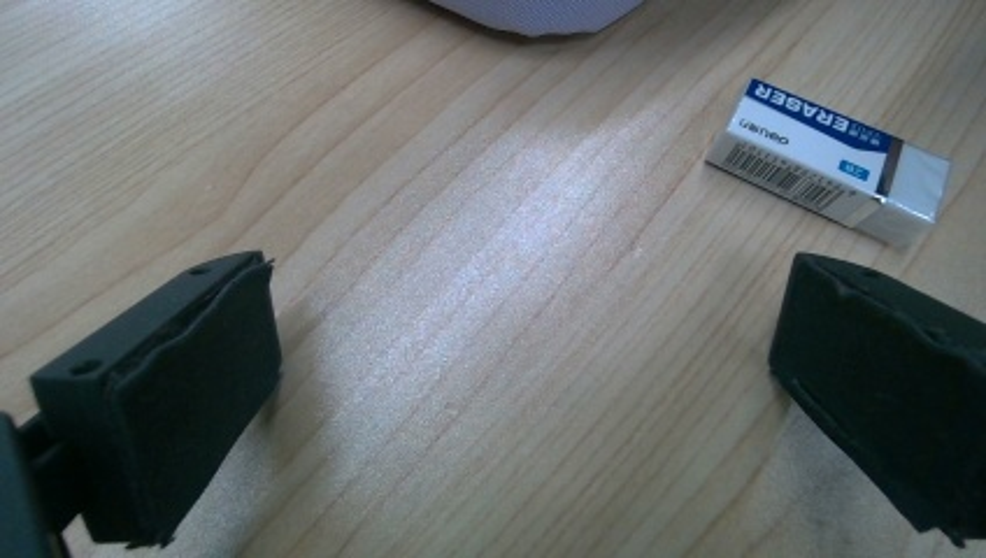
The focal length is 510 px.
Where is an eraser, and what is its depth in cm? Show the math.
Location: (829, 161)
Edges: (730, 119), (936, 211)
Size in the image = √((936 − 730)² + (211 − 119)²) = 226 px
Physical size ≈ 4.3 cm
Distance from the camera = focal length × physical size / size in the image = 510 × 4.3 / 226 = 9.7 cm
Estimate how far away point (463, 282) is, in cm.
10.2
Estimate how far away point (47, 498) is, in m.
0.05
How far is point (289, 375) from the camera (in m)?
0.09
